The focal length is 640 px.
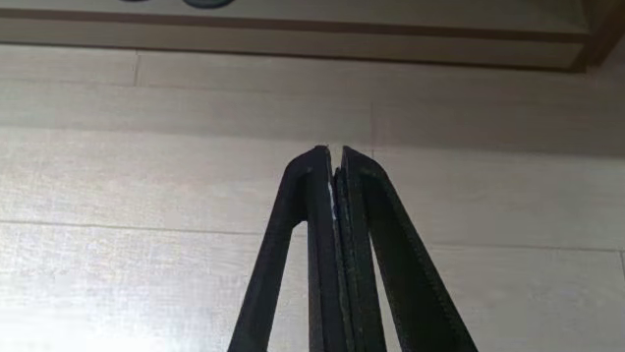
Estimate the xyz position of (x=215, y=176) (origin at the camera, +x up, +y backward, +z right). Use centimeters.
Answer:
(0.0, -76.8, -11.8)

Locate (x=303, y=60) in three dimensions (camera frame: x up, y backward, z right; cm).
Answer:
(15.3, -85.0, -1.4)

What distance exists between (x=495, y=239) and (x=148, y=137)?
0.435 metres

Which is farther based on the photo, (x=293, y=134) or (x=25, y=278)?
(x=293, y=134)

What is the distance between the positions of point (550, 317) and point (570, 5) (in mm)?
386

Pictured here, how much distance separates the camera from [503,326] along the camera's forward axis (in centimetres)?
71.1

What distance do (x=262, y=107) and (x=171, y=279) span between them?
0.248 meters

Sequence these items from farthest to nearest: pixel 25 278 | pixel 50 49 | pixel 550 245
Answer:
pixel 50 49, pixel 550 245, pixel 25 278

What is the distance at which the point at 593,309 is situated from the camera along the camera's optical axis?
72.8cm

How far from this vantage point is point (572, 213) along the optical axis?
77.8 cm

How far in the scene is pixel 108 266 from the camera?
2.323 ft

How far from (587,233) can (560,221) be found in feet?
0.106

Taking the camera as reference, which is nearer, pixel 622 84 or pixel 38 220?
pixel 38 220

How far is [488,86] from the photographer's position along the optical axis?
0.851 metres

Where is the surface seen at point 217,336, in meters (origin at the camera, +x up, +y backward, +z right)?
(-0.174, -0.684, -0.103)

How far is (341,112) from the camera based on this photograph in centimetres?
81.9

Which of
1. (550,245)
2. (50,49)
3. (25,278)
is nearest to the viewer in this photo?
(25,278)

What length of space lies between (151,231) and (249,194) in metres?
0.122

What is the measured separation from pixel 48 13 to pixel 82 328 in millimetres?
386

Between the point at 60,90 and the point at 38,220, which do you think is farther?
the point at 60,90

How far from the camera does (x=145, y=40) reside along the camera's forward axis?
0.822 m

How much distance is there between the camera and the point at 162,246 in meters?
0.724

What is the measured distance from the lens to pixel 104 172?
2.489 feet
